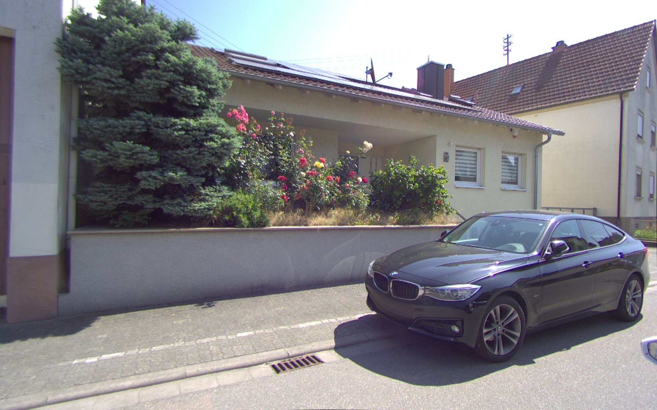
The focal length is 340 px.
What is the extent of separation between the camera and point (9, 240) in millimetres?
4034

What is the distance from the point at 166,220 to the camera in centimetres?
569

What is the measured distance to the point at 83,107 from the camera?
17.8 ft

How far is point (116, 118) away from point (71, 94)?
615mm

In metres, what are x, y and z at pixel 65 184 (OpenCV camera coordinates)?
(-3.67, -0.31, 4.65)

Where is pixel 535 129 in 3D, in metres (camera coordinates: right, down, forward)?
(7.29, -2.69, 12.01)

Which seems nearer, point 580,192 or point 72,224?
point 72,224

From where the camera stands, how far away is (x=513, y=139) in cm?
1237

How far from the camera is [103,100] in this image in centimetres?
461

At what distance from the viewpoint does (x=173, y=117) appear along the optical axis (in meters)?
5.18

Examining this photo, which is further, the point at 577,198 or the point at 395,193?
the point at 577,198

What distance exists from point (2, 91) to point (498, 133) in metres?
12.8

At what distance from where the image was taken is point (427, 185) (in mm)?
7685

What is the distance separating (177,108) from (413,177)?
5240 millimetres

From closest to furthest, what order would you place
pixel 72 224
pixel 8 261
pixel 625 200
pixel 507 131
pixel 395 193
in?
pixel 8 261
pixel 72 224
pixel 395 193
pixel 507 131
pixel 625 200

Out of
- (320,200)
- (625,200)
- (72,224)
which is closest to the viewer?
(72,224)

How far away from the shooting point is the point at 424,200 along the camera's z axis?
819 centimetres

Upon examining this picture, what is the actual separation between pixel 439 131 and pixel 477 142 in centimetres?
174

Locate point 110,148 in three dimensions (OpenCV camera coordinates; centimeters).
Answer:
(-280, -72, 428)

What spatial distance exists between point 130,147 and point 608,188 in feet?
62.1

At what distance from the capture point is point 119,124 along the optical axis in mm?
4302

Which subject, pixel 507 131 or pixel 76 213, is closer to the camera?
pixel 76 213

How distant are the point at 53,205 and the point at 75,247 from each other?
611 mm
